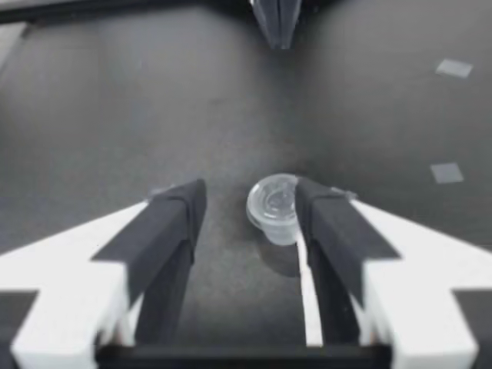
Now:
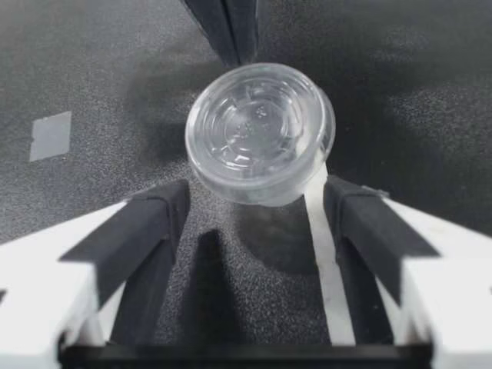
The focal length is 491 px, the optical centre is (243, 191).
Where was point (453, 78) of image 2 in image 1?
[376, 196]
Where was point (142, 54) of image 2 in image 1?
[218, 162]
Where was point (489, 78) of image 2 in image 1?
[393, 198]
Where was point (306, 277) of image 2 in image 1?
[294, 273]
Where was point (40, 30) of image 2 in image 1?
[159, 141]
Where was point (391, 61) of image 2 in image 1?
[348, 184]
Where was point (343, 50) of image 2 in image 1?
[325, 176]
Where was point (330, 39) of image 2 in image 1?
[319, 170]
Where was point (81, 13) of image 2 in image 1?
[184, 136]
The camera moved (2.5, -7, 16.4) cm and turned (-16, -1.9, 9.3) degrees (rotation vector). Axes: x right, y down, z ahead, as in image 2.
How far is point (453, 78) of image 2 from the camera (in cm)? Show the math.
Match in image 1: (376, 196)
Lens distortion: small
Corrected for the turn = (376, 196) rotated by (16, 1.9, -9.3) degrees = (387, 31)
Parallax in x = 387 − 453 = -66 px
Pixels from centre = 387 − 243 = 144 px
Depth = (focal length × move right − pixels from centre × move ahead) ÷ parallax = (491 × 2.5 − 144 × 16.4) ÷ (-66) = (1227.5 − 2361.6) ÷ (-66) = -1134.1 ÷ (-66) = 17.2 cm
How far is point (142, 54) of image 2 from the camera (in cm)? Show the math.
Match in image 1: (218, 162)
Lens distortion: small
Corrected for the turn = (218, 162) rotated by (16, 1.9, -9.3) degrees = (217, 23)
Parallax in x = 217 − 142 = 75 px
Pixels from centre = 217 − 243 = -26 px
Depth = (focal length × move right − pixels from centre × move ahead) ÷ parallax = (491 × 2.5 − (-26) × 16.4) ÷ 75 = (1227.5 − (-426.4)) ÷ 75 = 1653.9 ÷ 75 = 22.1 cm
